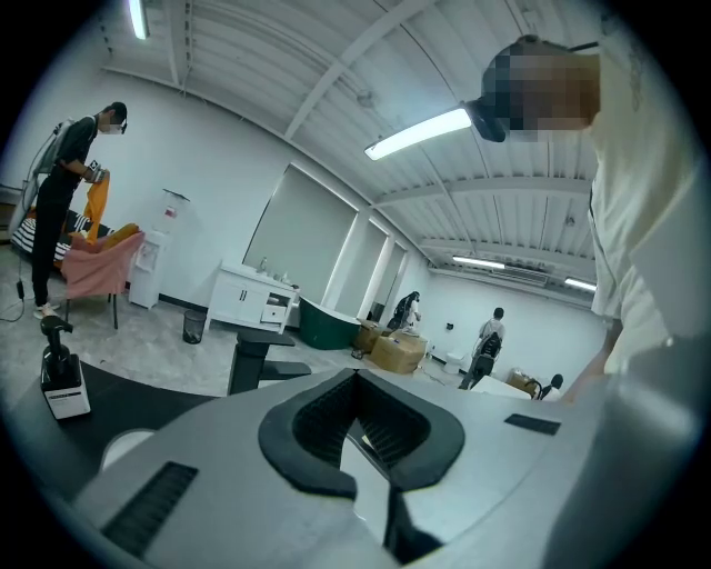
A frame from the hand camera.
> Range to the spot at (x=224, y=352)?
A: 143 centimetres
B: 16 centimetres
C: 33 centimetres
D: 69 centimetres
A: 143 centimetres
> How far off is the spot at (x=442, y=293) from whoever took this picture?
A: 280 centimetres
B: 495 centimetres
B: 495 centimetres
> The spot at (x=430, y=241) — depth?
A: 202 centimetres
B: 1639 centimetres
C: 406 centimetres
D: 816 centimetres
C: 406 centimetres
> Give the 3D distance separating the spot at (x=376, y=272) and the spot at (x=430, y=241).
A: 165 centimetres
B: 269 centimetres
A: 165 centimetres
